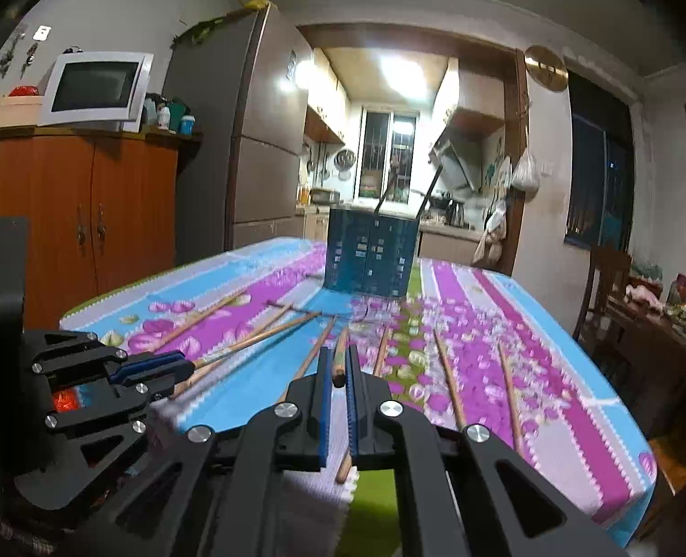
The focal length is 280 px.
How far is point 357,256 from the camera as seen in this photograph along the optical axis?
1.496 feet

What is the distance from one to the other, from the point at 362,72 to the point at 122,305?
3.100 meters

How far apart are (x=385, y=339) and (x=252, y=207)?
96.2 cm

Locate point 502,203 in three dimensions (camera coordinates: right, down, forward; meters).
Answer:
(0.989, -0.473, 1.478)

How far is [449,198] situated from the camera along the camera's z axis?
7.193ft

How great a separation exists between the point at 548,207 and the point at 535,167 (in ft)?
0.861

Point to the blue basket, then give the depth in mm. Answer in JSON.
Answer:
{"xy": [369, 252], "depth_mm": 450}

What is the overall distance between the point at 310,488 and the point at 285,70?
1465mm

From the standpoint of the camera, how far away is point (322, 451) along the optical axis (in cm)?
6.5

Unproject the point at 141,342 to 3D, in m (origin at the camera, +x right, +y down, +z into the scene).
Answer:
(-0.228, 0.070, 0.249)

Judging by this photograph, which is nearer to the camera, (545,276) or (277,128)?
(277,128)

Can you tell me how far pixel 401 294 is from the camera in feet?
1.540

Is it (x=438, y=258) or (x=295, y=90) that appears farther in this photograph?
(x=438, y=258)

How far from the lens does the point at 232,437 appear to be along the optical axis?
6.8cm

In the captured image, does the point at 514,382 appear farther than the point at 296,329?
No

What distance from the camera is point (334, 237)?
1.520 feet

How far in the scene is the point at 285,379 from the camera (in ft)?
0.782

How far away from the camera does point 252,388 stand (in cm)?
21.9
